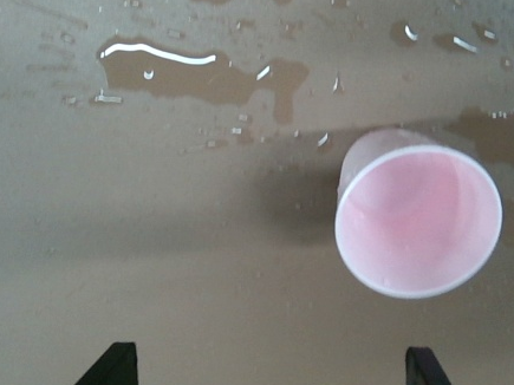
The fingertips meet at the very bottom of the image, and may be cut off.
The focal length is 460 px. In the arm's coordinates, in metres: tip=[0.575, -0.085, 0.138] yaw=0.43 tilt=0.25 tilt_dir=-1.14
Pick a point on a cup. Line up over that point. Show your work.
Cup: at (420, 208)
Spot straight below the gripper: (285, 219)
Error right in the image ≈ 0.085 m
Error up in the image ≈ 0.012 m
Image right, in the arm's axes = (cos(yaw), sin(yaw)) = (cos(0.43), sin(0.43)) = (0.909, 0.417)
Image up, in the arm's axes = (-sin(yaw), cos(yaw)) = (-0.417, 0.909)
Move = error right × image right + error up × image up = 0.085 × (0.909, 0.417) + 0.012 × (-0.417, 0.909) = (0.072, 0.046) m
Goal = tip + move = (0.575, -0.085) + (0.072, 0.046) = (0.647, -0.039) m
Length of the move = √(0.072² + 0.046²) = 0.085 m
Lined up already (within 0.02 m)? 0.085 ≥ 0.02, so no
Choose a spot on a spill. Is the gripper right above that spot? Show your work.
Spill: at (207, 76)
Spot straight below the gripper: (285, 219)
Error right in the image ≈ -0.042 m
Error up in the image ≈ 0.093 m
Image right, in the arm's axes = (cos(yaw), sin(yaw)) = (cos(0.43), sin(0.43)) = (0.909, 0.417)
Image up, in the arm's axes = (-sin(yaw), cos(yaw)) = (-0.417, 0.909)
Move = error right × image right + error up × image up = -0.042 × (0.909, 0.417) + 0.093 × (-0.417, 0.909) = (-0.077, 0.067) m
Goal = tip + move = (0.575, -0.085) + (-0.077, 0.067) = (0.498, -0.018) m
Length of the move = √((-0.077)² + 0.067²) = 0.102 m
Lined up (within 0.02 m)? 0.102 ≥ 0.02, so no
